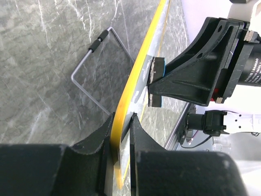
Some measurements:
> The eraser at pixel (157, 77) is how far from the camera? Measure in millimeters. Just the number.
214
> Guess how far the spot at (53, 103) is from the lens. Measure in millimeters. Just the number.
232
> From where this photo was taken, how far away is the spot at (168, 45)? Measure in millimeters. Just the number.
524
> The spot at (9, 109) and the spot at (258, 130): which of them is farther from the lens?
spot at (258, 130)
